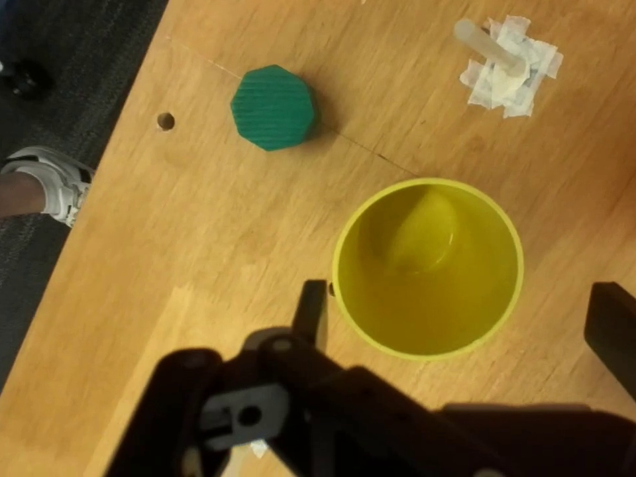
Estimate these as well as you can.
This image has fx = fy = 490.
I need the width of the green block at (275, 113).
Answer: 3.8 centimetres
How far away from the viewer does the green block at (275, 113) sit?
Answer: 22.6 centimetres
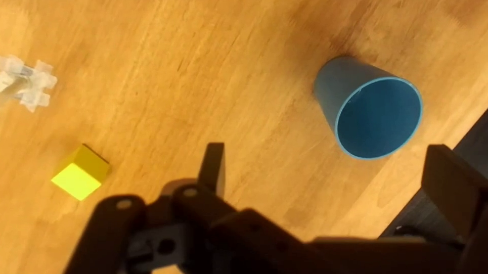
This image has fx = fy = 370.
I need the width of the yellow cube at (82, 174).
Answer: 3.8 centimetres
How far away from the viewer does the blue cup at (369, 101) sit?
Answer: 36.9 centimetres
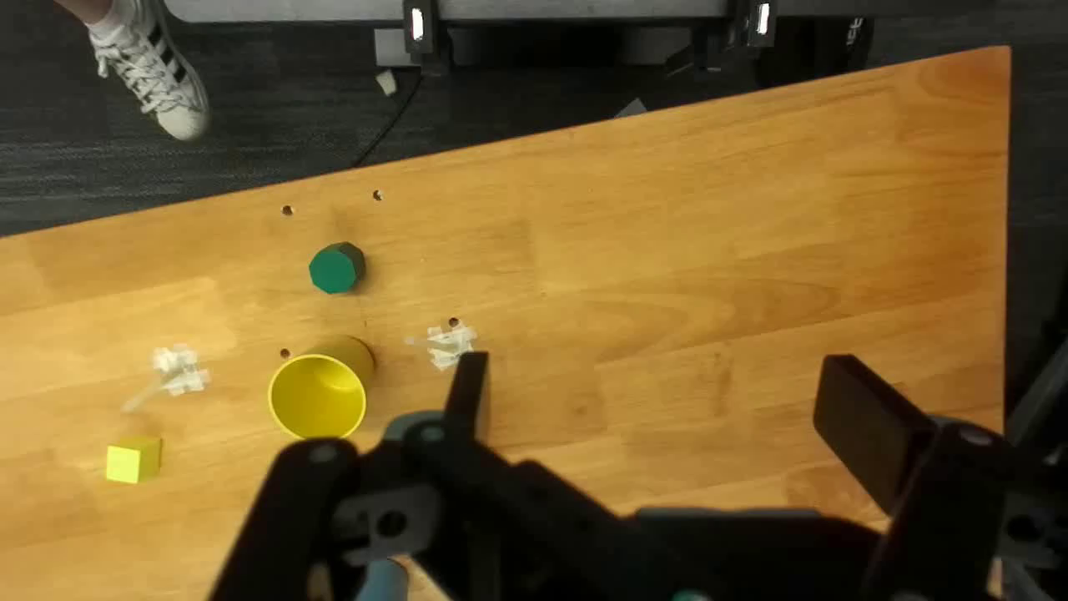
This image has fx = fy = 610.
How far away from the viewer does the yellow cup at (317, 393) sit?
Answer: 55.6 centimetres
